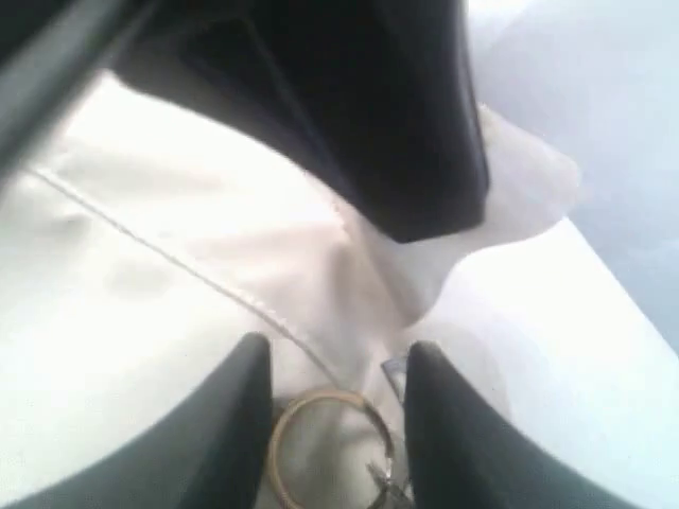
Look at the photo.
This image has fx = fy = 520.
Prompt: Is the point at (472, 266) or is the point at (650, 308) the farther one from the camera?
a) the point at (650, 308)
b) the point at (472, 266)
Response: a

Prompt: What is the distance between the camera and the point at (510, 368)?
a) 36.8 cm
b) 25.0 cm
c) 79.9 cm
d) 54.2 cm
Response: a

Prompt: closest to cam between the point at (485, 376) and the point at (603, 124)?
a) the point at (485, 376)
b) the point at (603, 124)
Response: a

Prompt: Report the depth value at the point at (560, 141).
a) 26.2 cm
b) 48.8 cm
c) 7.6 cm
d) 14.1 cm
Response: b

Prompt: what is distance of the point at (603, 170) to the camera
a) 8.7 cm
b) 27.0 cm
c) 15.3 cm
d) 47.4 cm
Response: d

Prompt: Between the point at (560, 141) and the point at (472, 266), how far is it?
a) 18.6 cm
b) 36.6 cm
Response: a

